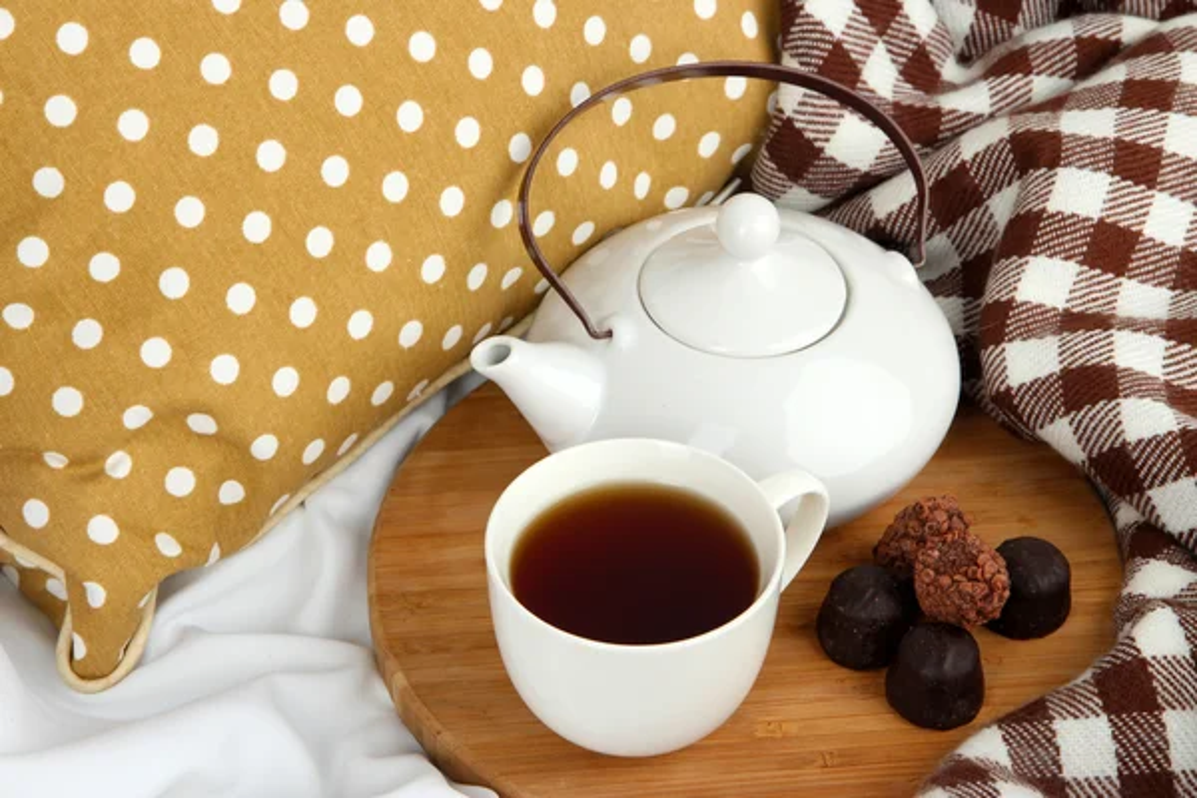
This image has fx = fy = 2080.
| estimated width of the metal teapot handle located at (715, 72) | 5.3 inches |
| width of the white ceramic teapot in scene | 6.5 inches |
| the teapot lid camera depth | 28.2 inches |
| the round chocolate truffle located at (936, 677) - width | 1.3 inches |
| the teapot lid grasp width | 2.8 inches |
| object width the white teacup | 3.9 inches |
| required jaw opening for the cup rim | 3.6 inches |
